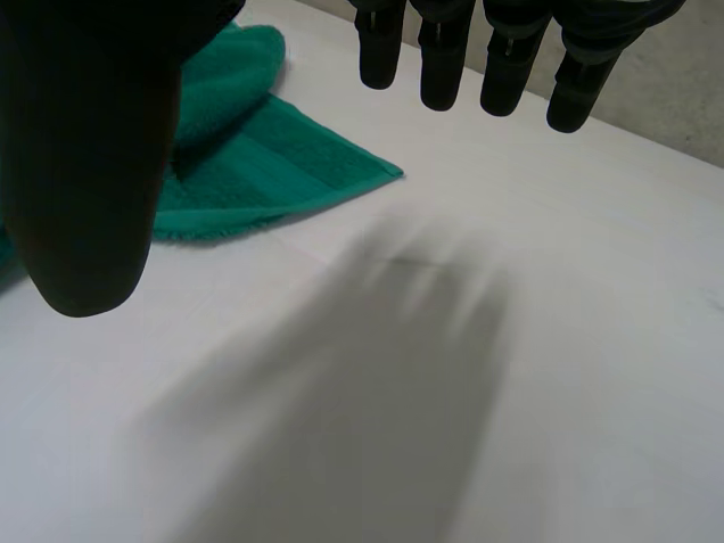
Prompt: How far does the spot at pixel 211,383 lie from the point of view of this shot? (Unit: centimetres)
Response: 17.5

Prompt: Verify: the spot at pixel 391,150 has smaller depth from the camera than the spot at pixel 584,304. (yes/no)
Response: no

Prompt: Looking at this photo, what's the depth of the towel at pixel 260,169? (Unit: centimetres)
Response: 28.7

Prompt: What distance separates the spot at pixel 27,432 from the camera? (Unit: centimetres)
Response: 15.0

Prompt: Can you tell me whether the spot at pixel 344,251 or the spot at pixel 598,210 is closer to the camera?
Response: spot at pixel 344,251

Prompt: How far away from the viewer does the spot at pixel 27,310 sit? (Unit: centimetres)
Response: 17.8

